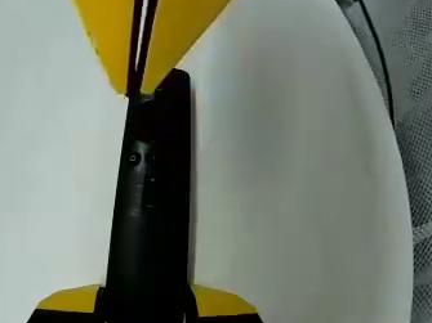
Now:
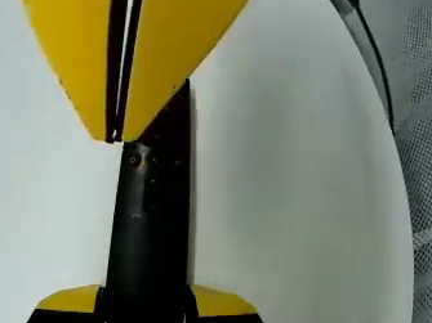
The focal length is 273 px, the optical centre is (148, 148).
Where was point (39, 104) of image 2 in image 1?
[35, 102]
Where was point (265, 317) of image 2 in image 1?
[264, 317]
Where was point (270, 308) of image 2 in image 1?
[269, 308]
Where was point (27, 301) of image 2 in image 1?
[27, 302]
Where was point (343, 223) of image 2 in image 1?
[344, 221]
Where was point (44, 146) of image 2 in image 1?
[40, 144]
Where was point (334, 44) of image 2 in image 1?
[336, 37]
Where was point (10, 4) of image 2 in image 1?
out of view
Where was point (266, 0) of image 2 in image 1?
out of view
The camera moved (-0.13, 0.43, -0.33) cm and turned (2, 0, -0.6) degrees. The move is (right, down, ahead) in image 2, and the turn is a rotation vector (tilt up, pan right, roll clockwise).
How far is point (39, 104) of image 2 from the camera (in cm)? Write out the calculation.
Match in image 1: (35, 102)
Lens distortion: too large to triangulate
Depth ≈ 18.7 cm
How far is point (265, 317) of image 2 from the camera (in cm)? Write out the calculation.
Match in image 1: (264, 317)
Lens distortion: too large to triangulate
Depth ≈ 11.3 cm
